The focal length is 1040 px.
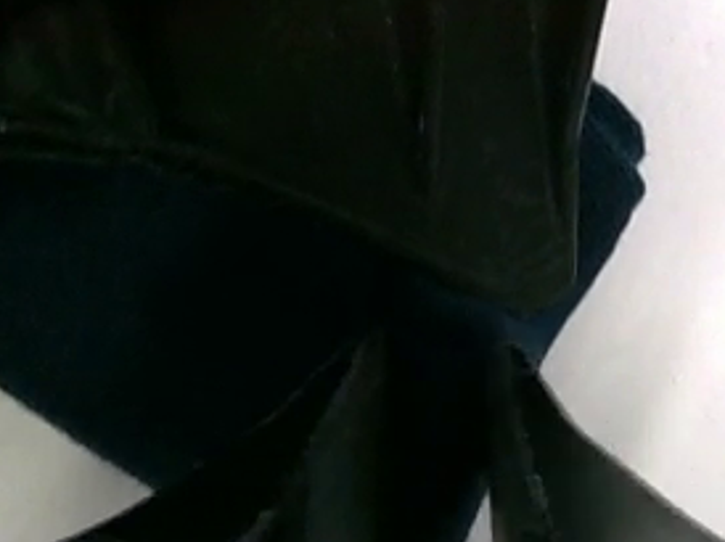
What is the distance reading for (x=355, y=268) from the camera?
162 mm

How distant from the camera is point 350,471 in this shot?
10.9 cm

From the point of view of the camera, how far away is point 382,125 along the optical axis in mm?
122

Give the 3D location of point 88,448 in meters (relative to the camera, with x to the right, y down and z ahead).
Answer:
(-0.039, 0.025, 0.155)

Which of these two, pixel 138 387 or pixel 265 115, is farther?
pixel 138 387

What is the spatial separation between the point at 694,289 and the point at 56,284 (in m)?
0.114

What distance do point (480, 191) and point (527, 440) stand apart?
0.141ft

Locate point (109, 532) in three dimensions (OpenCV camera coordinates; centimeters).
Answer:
(-1.9, 2.0, 8.3)

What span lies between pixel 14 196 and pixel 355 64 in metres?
0.061

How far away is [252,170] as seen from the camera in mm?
117

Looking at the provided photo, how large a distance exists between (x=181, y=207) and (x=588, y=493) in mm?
87

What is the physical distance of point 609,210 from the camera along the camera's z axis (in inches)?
6.64

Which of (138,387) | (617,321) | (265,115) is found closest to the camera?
(265,115)

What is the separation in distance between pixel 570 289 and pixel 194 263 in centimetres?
5.7

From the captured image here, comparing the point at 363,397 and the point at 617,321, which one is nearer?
the point at 363,397

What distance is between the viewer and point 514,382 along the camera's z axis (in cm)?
12.3

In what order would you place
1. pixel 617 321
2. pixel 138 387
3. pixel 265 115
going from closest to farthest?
1. pixel 265 115
2. pixel 138 387
3. pixel 617 321

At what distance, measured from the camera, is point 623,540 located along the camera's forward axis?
7.8 cm

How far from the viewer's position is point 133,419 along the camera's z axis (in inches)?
6.08

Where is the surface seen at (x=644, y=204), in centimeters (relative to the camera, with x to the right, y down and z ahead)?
(5.4, -1.3, 19.2)

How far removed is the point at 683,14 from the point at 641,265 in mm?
53

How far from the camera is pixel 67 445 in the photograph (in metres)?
0.157
